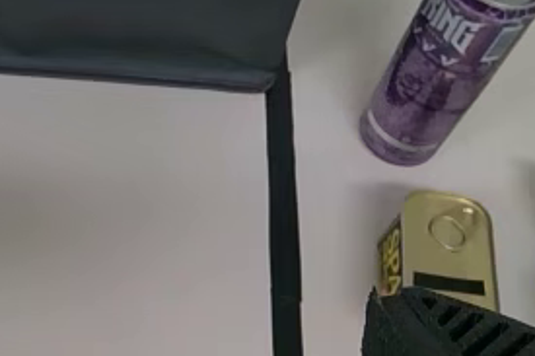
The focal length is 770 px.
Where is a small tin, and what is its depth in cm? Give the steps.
Position in the image: (438, 244)
Opposite edges: (383, 239), (493, 254)
Span in pixels = sqrt((493 - 383)^2 + (254 - 239)^2) = 111 px
Physical span ≈ 6.3 cm
Depth = focal length * physical span / span in pixels = 770 * 6.3 / 111 = 43.7 cm
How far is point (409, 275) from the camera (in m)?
0.438
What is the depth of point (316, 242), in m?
0.493
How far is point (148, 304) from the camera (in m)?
0.465
